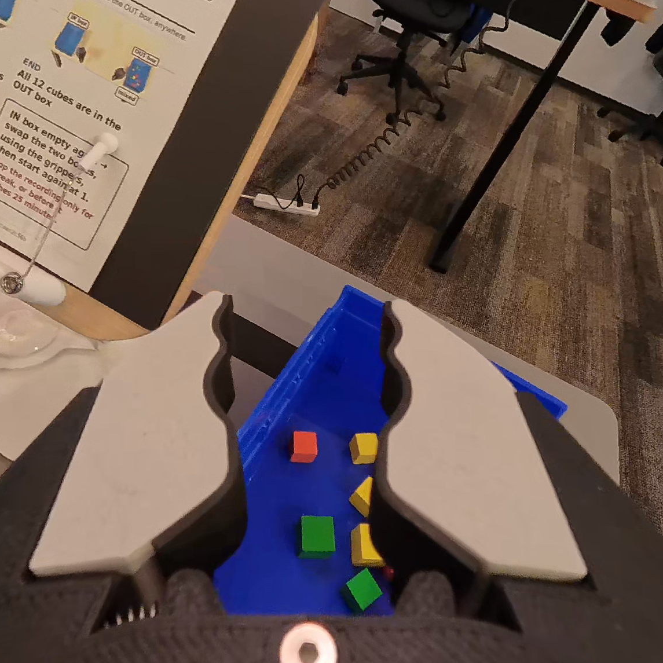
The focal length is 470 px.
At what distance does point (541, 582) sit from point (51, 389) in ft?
1.355

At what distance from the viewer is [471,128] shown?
292.6 cm

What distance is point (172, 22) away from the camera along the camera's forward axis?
9.49 inches

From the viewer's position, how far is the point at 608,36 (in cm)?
151.7

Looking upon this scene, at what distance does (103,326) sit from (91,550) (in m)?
0.215

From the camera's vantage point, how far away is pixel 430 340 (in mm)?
109

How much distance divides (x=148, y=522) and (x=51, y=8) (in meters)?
0.300

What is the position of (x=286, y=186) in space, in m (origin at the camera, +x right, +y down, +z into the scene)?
(-0.206, -0.639, 2.027)

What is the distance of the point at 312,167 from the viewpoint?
2.179 meters

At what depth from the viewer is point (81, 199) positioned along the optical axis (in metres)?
0.250

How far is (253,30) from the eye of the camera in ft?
0.782

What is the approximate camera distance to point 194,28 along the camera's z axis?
0.240 m

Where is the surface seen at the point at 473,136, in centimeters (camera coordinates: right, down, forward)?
(84.8, -118.9, 286.2)

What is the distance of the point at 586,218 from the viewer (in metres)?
2.607

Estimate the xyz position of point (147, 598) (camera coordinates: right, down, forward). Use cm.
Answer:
(-2.6, 3.7, 6.4)
